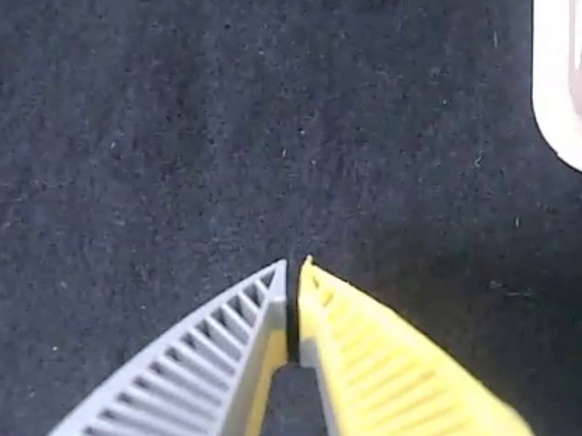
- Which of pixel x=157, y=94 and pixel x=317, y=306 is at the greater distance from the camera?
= pixel x=157, y=94
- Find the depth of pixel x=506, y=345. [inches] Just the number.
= 5
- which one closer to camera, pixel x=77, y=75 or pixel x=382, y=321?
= pixel x=382, y=321
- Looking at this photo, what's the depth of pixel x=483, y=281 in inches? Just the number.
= 6
